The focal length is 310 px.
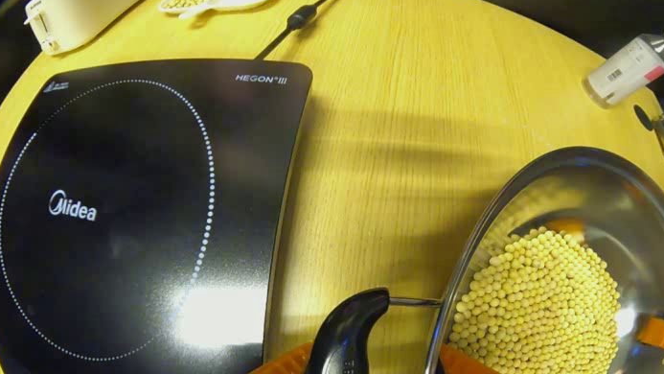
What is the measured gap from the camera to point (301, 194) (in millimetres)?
203

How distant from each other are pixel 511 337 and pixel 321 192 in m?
0.168

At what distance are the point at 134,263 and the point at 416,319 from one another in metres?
0.175

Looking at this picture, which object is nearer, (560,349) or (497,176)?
(560,349)

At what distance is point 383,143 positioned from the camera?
219 millimetres

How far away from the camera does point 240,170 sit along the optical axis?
0.161 metres

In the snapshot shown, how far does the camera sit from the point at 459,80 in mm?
251

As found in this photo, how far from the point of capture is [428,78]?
248 millimetres

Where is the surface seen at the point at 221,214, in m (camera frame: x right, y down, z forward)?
(-0.057, 0.015, 0.150)

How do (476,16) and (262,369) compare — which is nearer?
(262,369)

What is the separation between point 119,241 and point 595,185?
299mm

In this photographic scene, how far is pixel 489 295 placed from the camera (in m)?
0.165

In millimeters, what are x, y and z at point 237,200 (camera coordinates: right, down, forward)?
(-49, 7, 154)

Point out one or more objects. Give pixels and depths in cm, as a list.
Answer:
- induction cooktop [146, 222]: 14.5 cm
- pot [578, 251]: 17.5 cm
- tabletop [376, 118]: 22.7 cm

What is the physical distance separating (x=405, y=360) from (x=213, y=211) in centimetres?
15.6

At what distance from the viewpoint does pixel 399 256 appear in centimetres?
19.0

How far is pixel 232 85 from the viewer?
182 mm

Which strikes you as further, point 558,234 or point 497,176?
point 497,176
